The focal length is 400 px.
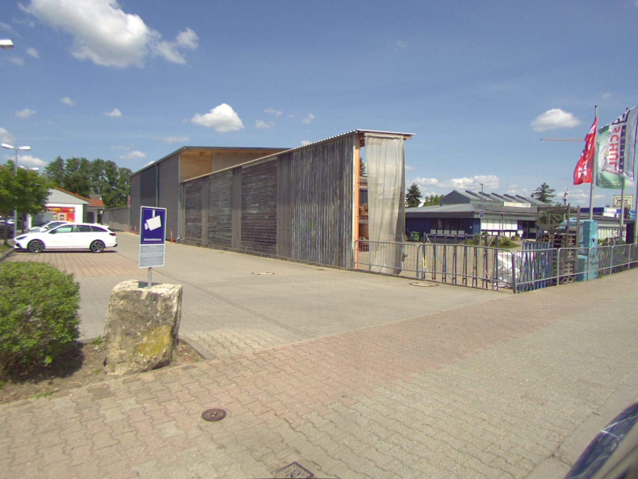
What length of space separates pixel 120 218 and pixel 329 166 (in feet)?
170

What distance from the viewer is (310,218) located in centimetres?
1690

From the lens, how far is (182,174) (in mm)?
32530

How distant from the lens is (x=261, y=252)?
20.6 m

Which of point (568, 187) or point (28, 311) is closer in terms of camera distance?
point (28, 311)

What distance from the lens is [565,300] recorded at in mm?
8707

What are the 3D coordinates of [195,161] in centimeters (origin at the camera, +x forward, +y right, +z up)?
(3311, -1057, 636)

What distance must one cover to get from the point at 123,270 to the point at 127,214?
1780 inches

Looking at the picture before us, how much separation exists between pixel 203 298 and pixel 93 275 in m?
4.99

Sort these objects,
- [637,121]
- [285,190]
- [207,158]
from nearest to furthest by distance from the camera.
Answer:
[285,190] → [637,121] → [207,158]

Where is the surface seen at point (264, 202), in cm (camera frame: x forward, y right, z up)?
(2029, -283, 182)

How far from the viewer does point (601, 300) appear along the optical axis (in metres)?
8.94

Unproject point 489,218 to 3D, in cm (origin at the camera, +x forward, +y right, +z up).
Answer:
(4820, 2011, 242)

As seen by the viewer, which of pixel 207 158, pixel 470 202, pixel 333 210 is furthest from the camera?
pixel 470 202

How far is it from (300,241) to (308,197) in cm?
198

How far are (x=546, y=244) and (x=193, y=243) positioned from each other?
76.7 feet

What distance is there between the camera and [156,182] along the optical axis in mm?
38423

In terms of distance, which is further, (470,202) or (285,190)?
(470,202)

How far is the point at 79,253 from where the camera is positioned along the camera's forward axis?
1896cm

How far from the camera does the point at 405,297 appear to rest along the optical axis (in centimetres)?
868

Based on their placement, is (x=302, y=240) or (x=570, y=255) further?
(x=302, y=240)

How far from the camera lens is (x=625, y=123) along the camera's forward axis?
21.5m

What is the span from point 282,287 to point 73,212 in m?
52.3
